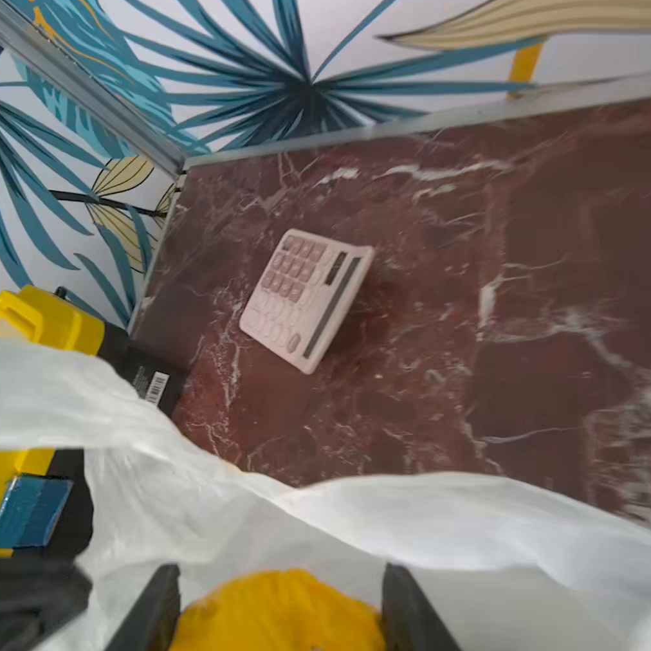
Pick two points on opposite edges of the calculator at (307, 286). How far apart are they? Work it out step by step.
Real size ≈ 11.9 cm
Endpoints: (273, 353), (332, 240)
Size in pixels = √((332 - 273)² + (353 - 240)²) = 127 px
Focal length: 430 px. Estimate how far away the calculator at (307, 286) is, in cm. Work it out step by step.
Depth = focal length × real size / size in pixels = 430 × 11.9 / 127 = 40.3 cm
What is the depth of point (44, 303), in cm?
43.8
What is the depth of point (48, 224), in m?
0.605
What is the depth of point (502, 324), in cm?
33.7
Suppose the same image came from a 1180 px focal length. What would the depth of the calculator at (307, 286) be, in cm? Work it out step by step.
Depth = focal length × real size / size in pixels = 1180 × 11.9 / 127 = 110.6 cm
